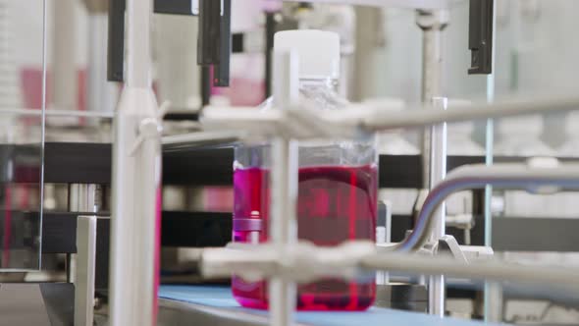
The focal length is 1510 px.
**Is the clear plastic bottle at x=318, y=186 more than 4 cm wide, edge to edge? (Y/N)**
Y

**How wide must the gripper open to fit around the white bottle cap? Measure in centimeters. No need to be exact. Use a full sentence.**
The width across the white bottle cap works out to 5 cm.

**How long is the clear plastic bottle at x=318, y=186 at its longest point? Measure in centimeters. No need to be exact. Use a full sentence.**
At full length, the clear plastic bottle at x=318, y=186 measures close to 20 cm.

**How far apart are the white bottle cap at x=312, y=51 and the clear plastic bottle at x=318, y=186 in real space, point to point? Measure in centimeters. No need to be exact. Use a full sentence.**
The white bottle cap at x=312, y=51 and the clear plastic bottle at x=318, y=186 sit about 10 cm from each other.

